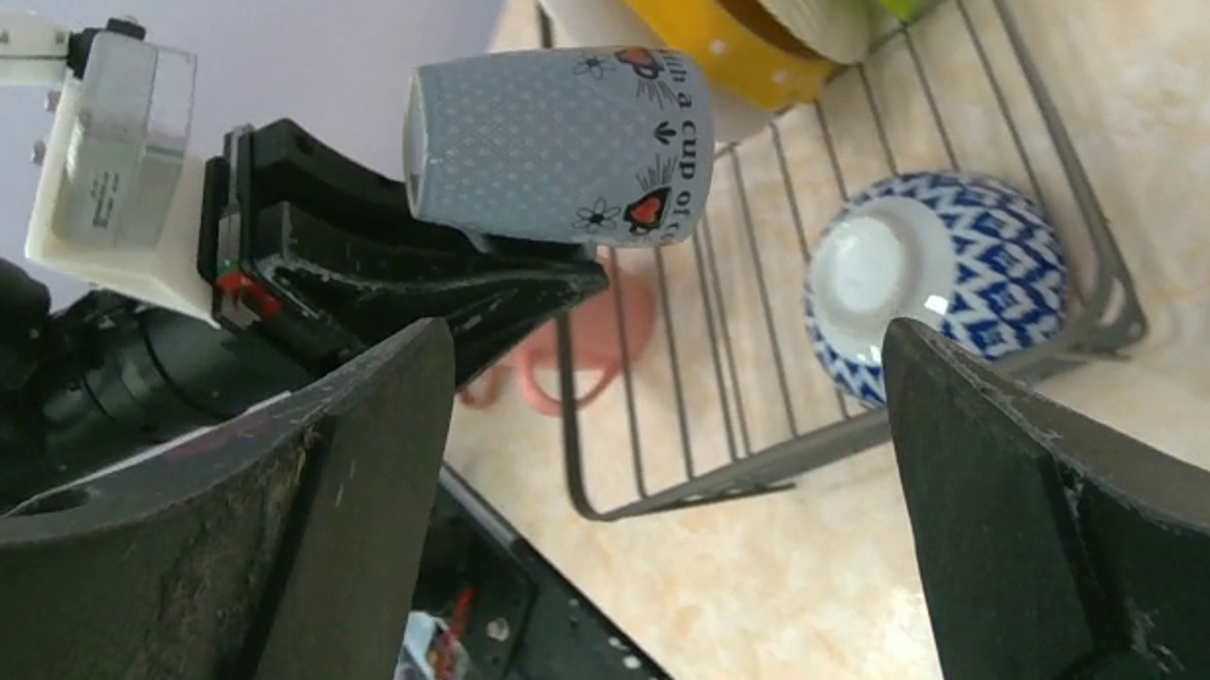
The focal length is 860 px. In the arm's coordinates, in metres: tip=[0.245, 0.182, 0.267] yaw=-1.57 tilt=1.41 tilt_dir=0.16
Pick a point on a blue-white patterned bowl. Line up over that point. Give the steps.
Blue-white patterned bowl: pixel (942, 272)
Spot straight below the gripper: (1174, 498)
Gap right in the image ≈ -0.039 m
Gap up in the image ≈ 0.079 m
Image right, in the arm's axes = (cos(yaw), sin(yaw)) = (cos(-1.57), sin(-1.57)) = (0.001, -1.000)
Image up, in the arm's axes = (-sin(yaw), cos(yaw)) = (1.000, 0.001)
Move = gap right × image right + gap up × image up = -0.039 × (0.001, -1.000) + 0.079 × (1.000, 0.001) = (0.079, 0.039) m
Goal = tip + move = (0.245, 0.182) + (0.079, 0.039) = (0.324, 0.221) m
Length of the move = √(0.079² + 0.039²) = 0.088 m
Lined up to begin with (within 0.02 m)? 0.088 ≥ 0.02, so no
